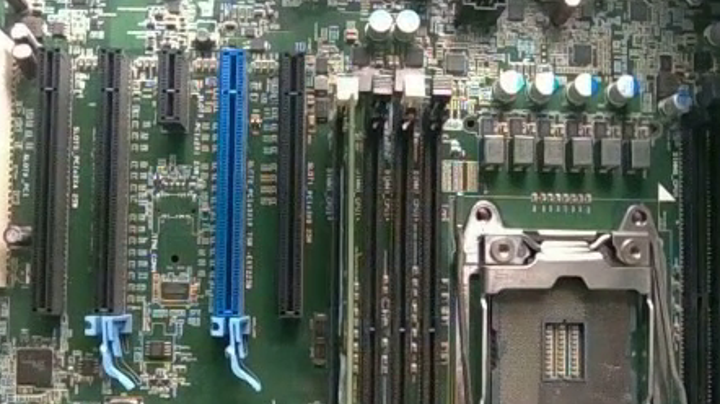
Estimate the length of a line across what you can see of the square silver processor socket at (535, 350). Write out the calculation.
Physical size ≈ 7.8 cm
Edges: (456, 350), (673, 350)
Apparent size = 673 - 456 = 217 px
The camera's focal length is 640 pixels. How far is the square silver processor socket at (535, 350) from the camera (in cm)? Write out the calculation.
Distance = focal length × physical size / apparent size = 640 × 7.8 / 217 = 23.0 cm
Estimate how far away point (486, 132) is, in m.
0.23
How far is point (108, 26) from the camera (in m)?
0.23
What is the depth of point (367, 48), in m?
0.23
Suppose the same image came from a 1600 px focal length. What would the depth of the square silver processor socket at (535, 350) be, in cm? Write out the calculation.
Distance = focal length × physical size / apparent size = 1600 × 7.8 / 217 = 57.5 cm
